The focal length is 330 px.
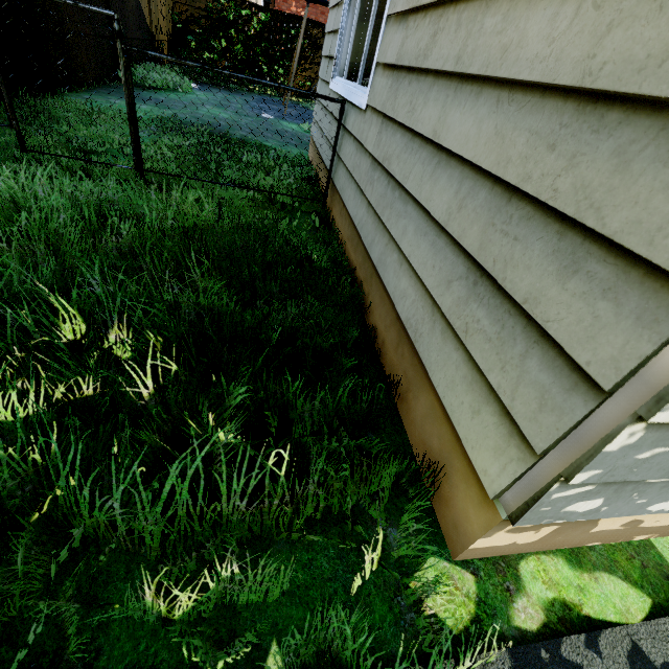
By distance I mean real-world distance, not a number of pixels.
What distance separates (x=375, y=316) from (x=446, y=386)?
3.01 feet

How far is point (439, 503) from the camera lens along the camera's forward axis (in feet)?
4.35

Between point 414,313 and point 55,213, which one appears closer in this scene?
point 414,313

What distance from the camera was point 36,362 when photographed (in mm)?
1300

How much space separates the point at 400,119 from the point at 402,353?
4.35ft

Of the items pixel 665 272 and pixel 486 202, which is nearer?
pixel 665 272

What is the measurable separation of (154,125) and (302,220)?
10.9 feet

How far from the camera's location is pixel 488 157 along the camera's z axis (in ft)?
3.76

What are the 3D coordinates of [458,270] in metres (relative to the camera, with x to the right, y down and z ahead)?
(0.48, -0.25, 1.28)

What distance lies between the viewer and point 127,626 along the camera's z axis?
2.99 feet

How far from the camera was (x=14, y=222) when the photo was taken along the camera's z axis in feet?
6.75

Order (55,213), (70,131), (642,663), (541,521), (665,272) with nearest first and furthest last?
1. (665,272)
2. (541,521)
3. (642,663)
4. (55,213)
5. (70,131)

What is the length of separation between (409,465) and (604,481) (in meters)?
0.66

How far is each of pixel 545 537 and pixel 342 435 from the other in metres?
0.82

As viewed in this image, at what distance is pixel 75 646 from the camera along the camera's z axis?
2.83 feet

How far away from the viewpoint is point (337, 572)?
3.66ft

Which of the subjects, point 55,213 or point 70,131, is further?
point 70,131

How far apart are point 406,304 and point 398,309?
0.07 meters

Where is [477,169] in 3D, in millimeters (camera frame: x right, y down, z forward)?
(522, -602, 1223)

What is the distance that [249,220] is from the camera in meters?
2.66

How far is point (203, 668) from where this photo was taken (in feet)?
2.89

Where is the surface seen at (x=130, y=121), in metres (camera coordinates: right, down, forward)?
(-1.82, -1.89, 2.97)

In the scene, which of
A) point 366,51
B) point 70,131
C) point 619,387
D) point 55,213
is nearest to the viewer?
point 619,387
